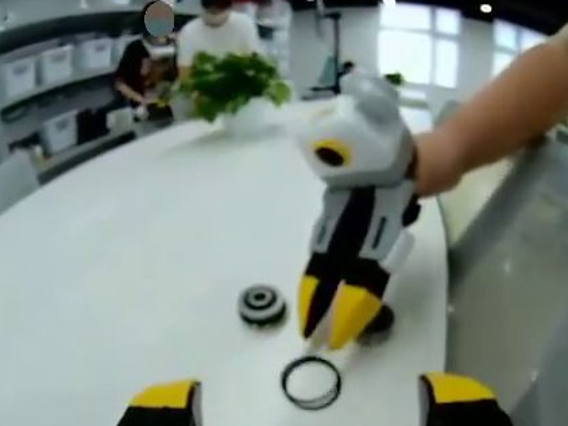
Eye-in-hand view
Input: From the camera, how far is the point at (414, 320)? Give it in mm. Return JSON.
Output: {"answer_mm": 231}
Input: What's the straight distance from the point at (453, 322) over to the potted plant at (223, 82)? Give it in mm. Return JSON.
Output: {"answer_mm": 815}
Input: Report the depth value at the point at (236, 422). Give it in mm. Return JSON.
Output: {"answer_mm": 160}
